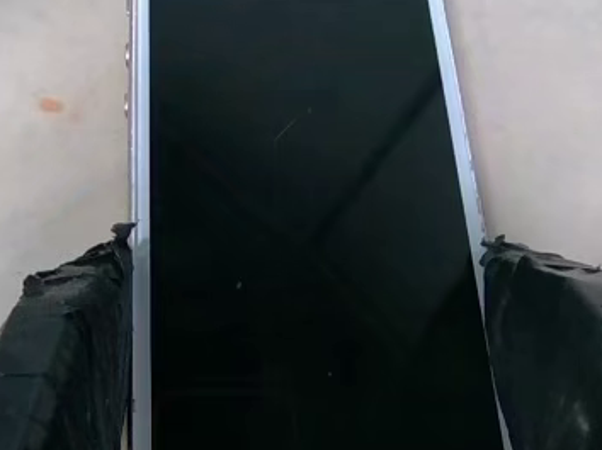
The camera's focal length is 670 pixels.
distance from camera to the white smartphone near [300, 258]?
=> Maybe 10.3 cm.
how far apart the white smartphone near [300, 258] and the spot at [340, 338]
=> ~1.4 cm
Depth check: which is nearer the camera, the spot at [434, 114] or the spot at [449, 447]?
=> The spot at [449, 447] is nearer.
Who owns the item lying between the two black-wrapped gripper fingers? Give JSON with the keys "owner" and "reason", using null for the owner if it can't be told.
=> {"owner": null, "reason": "The photo doesn't show who owns it."}
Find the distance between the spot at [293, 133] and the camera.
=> Approximately 11.1 cm.
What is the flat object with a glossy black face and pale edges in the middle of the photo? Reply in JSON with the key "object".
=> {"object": "smartphone"}
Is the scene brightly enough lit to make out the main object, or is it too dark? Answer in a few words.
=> Bright enough to see
